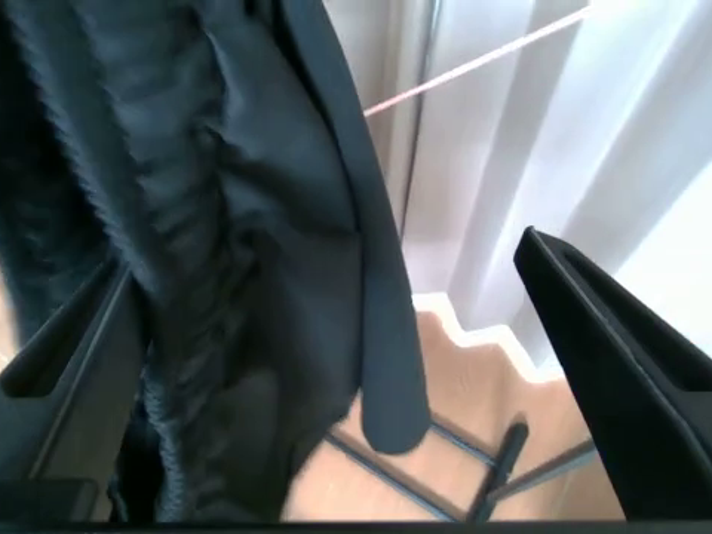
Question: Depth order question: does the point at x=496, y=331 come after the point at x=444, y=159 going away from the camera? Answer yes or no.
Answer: Yes.

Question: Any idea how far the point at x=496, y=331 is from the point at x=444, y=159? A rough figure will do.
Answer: 60 cm.

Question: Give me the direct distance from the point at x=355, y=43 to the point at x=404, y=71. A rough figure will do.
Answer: 11 cm.

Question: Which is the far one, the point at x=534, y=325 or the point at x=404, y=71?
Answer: The point at x=534, y=325.

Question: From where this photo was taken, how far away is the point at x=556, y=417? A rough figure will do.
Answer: 125 cm.

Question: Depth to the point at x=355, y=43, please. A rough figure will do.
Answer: 83 cm.

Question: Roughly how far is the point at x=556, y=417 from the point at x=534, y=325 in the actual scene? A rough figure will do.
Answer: 25 cm.

